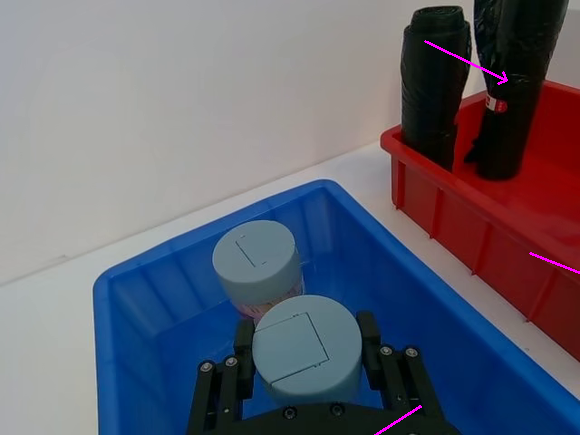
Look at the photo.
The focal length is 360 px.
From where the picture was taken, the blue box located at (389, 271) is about 21.7 cm away.
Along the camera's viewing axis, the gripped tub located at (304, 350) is 16.4 cm out.
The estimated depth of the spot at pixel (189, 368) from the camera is 24.2 cm.
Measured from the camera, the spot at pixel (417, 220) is 31.8 cm away.
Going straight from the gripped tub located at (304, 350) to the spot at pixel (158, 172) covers 23.1 cm.
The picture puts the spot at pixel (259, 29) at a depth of 30.3 cm.
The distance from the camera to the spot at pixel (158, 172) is 32.8 cm.
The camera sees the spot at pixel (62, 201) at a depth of 30.4 cm.
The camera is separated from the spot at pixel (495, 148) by 32.0 cm.
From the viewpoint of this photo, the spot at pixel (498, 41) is 27.3 cm away.
